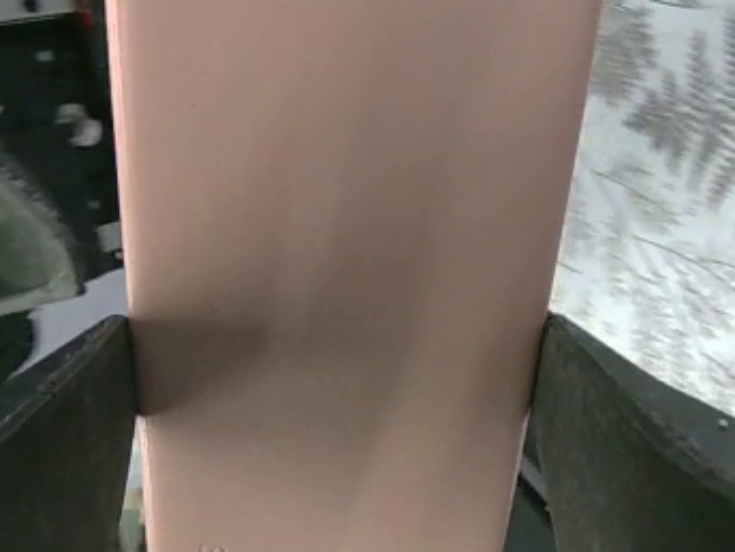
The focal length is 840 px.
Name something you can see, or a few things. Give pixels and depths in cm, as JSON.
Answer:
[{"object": "pink oblong case", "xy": [353, 176], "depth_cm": 12.3}]

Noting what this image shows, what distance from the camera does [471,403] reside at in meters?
0.142

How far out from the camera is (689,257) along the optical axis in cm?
35.8

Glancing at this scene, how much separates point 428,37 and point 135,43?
0.133 feet

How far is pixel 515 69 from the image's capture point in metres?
0.116

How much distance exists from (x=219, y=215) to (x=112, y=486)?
0.044 meters

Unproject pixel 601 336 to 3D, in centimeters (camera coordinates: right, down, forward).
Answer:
(11.0, 2.8, 40.1)

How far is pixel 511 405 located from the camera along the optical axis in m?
0.142

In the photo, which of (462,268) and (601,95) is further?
(601,95)

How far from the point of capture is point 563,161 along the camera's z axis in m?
0.123

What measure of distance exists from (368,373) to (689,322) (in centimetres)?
25.7

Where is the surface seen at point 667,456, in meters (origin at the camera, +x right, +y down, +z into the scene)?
(0.030, 0.018, 0.086)

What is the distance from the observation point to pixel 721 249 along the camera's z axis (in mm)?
345

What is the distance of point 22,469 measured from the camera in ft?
0.302

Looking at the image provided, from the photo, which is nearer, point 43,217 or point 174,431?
point 174,431

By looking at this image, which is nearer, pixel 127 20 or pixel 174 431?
pixel 127 20

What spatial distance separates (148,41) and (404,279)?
5.2 cm

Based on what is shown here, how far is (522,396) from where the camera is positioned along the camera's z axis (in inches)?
5.56
